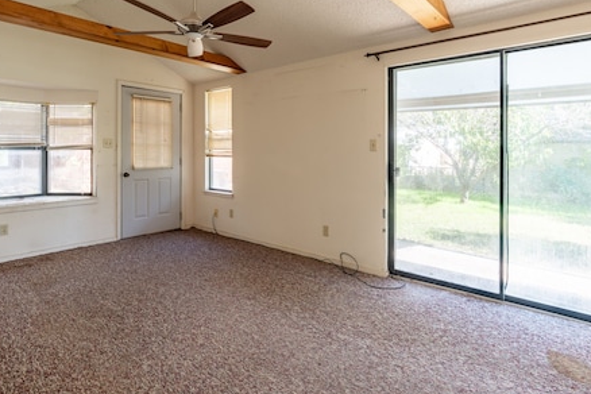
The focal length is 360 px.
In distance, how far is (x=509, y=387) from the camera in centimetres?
218

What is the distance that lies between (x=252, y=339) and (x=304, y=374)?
1.57ft

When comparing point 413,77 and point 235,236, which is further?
point 235,236

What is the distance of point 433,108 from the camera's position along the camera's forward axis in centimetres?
350

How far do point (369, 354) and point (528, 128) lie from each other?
2.21 metres

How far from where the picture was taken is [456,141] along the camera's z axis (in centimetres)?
342

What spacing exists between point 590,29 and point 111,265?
15.5 ft

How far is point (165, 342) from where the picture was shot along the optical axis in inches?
94.5

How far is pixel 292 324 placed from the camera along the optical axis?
8.98 feet

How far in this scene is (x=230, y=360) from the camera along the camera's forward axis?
2.24m

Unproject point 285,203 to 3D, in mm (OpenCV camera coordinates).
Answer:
(-154, 57, 4563)

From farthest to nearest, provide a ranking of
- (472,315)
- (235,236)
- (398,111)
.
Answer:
(235,236)
(398,111)
(472,315)

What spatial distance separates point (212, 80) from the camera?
5.17 meters

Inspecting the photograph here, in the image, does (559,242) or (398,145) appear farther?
(398,145)

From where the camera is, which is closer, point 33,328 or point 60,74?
point 33,328

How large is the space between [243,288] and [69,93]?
135 inches

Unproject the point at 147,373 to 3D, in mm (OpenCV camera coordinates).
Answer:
(-862, 1002, 2079)

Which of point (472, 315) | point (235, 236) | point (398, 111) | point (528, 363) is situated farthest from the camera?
point (235, 236)

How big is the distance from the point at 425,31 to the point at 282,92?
1.78 m

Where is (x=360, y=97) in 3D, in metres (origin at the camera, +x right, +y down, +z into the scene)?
(0.68, -1.07, 3.77)

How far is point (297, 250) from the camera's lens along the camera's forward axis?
4.51 m

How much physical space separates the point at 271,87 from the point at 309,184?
4.49ft

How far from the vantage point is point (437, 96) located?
3.46m
